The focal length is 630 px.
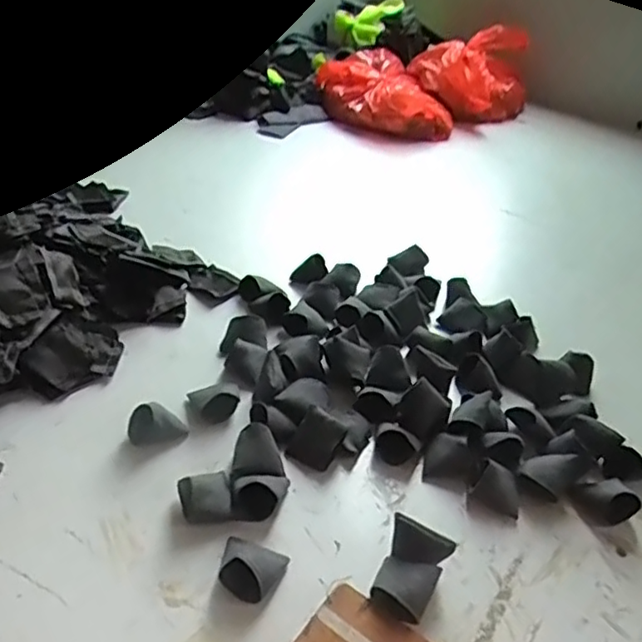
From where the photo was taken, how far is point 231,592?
39.7cm

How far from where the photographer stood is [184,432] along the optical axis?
0.501m

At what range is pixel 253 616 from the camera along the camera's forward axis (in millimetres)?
388

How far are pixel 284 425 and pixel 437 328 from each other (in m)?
0.224

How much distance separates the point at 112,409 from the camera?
1.699 ft

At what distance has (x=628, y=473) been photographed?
50.7 centimetres

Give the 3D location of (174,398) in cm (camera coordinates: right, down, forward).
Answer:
(-12.4, 6.6, 53.1)

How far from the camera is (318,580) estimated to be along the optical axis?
1.328 ft

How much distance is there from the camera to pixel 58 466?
0.467 m

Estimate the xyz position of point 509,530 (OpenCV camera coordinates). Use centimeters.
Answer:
(13.8, 15.4, 46.1)

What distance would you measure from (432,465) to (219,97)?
2.597 ft

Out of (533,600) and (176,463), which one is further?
(176,463)

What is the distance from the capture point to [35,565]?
0.404 metres

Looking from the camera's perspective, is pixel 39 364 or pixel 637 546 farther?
pixel 39 364

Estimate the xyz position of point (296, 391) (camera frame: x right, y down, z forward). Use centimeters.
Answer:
(-2.0, 5.8, 52.2)

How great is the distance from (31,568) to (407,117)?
0.885 metres

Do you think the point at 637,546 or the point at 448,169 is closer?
the point at 637,546

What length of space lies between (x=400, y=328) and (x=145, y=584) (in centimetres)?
33.2

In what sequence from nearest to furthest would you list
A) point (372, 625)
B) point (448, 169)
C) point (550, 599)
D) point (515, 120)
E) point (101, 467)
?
point (372, 625), point (550, 599), point (101, 467), point (448, 169), point (515, 120)

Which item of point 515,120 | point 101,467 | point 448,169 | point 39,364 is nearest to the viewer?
point 101,467

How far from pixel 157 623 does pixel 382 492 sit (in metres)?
0.183

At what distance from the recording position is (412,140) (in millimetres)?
1077

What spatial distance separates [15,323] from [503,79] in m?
1.006
